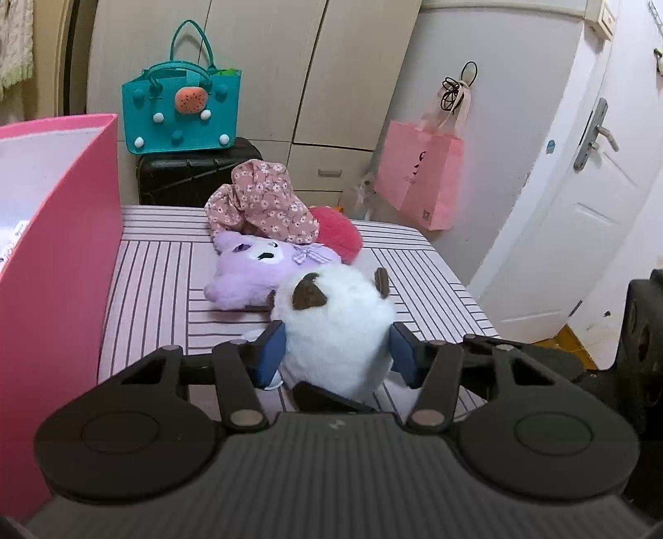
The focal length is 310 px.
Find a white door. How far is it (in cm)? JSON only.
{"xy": [580, 232], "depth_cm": 77.5}
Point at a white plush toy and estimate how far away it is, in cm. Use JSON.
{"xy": [336, 328], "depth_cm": 14.1}
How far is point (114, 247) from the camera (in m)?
0.200
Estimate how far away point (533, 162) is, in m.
0.564
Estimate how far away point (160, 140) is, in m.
0.632
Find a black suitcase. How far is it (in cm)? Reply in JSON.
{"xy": [187, 178], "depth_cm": 68.7}
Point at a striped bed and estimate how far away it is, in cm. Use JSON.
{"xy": [158, 290], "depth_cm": 19.8}
